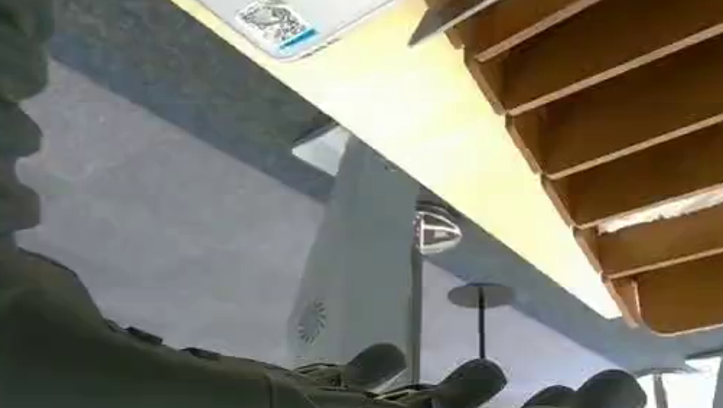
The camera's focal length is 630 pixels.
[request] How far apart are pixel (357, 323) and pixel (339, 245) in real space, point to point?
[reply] 0.185 m
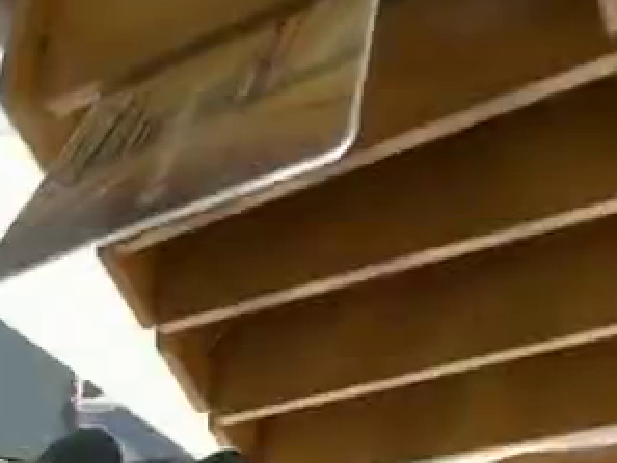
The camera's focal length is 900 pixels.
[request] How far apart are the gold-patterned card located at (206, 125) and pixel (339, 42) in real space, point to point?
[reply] 0.022 m
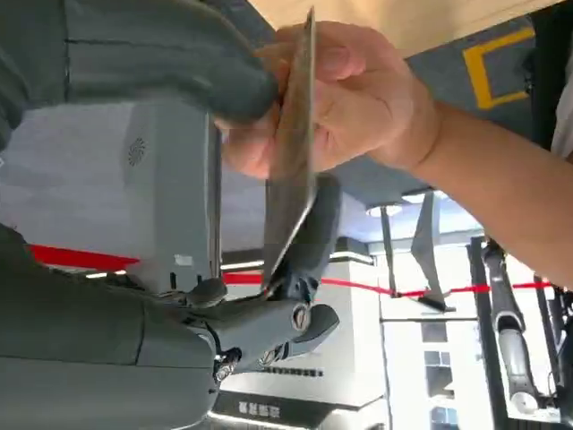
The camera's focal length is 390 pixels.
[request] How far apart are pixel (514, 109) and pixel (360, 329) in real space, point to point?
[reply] 3.529 m
